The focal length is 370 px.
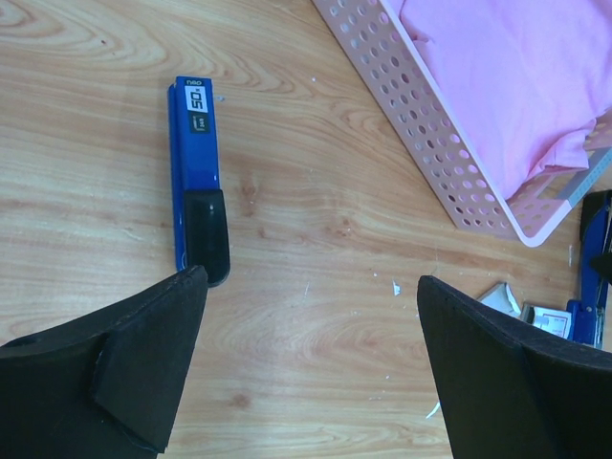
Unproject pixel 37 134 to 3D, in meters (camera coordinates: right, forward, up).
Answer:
(-0.187, 0.251, 0.067)

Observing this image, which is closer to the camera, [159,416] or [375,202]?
[159,416]

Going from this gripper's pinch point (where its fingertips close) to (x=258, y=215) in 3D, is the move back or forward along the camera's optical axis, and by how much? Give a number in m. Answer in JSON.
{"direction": "forward", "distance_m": 0.161}

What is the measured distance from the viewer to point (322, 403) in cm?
33.9

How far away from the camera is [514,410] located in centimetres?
7.6

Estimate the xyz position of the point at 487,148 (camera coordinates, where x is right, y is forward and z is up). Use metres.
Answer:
(0.158, 0.334, 0.076)

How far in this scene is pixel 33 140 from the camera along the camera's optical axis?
0.251m

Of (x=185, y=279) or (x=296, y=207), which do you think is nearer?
(x=185, y=279)

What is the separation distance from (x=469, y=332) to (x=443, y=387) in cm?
2.9

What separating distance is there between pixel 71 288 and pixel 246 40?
0.231 m

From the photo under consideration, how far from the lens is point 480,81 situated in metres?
0.322

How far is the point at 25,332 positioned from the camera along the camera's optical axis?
25.4cm

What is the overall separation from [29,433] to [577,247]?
21.56 inches

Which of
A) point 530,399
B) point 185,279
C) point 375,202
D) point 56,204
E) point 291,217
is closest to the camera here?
point 530,399

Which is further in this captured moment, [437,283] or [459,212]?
[459,212]

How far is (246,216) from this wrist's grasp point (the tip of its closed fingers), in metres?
0.169

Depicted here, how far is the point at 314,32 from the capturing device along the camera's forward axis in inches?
12.61

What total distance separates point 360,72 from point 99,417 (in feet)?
1.058

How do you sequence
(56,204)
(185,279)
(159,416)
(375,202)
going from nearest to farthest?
1. (159,416)
2. (185,279)
3. (56,204)
4. (375,202)

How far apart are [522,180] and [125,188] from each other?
35.6 centimetres

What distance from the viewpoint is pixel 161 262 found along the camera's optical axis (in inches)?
11.18

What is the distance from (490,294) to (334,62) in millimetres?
285

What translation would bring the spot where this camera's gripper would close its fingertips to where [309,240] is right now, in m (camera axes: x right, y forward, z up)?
(-0.001, 0.178, 0.012)

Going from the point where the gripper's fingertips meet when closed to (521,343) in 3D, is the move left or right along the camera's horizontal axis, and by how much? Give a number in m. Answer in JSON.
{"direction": "right", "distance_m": 0.045}

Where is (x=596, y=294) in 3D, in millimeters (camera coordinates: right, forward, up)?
(335, 434, -72)

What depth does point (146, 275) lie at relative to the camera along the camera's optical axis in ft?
0.921

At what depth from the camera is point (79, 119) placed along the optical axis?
26.0 centimetres
